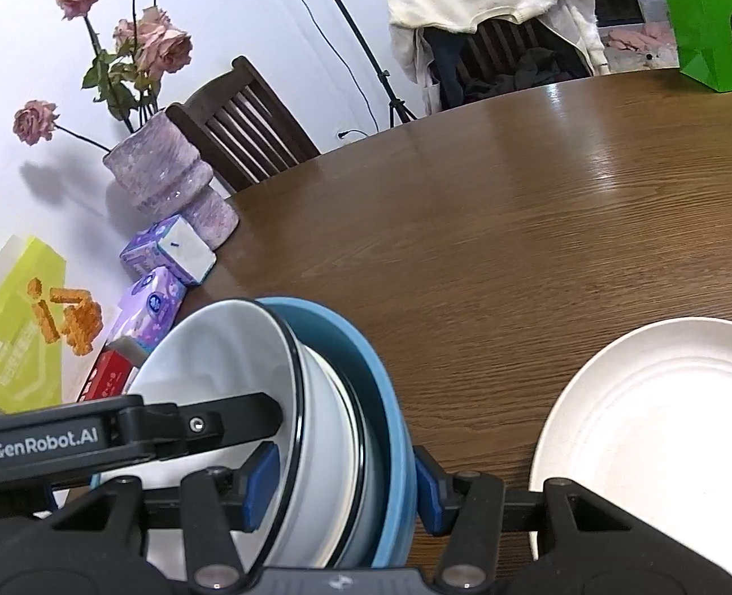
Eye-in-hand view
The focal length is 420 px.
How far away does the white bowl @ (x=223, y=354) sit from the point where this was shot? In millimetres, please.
155 mm

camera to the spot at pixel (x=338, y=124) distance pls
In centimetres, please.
166.0 cm

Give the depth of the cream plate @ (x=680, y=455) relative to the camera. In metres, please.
0.176 m

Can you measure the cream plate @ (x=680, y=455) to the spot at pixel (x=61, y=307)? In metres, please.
0.631 m

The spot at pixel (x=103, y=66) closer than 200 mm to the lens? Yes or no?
No

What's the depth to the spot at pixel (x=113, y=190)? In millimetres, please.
628 mm

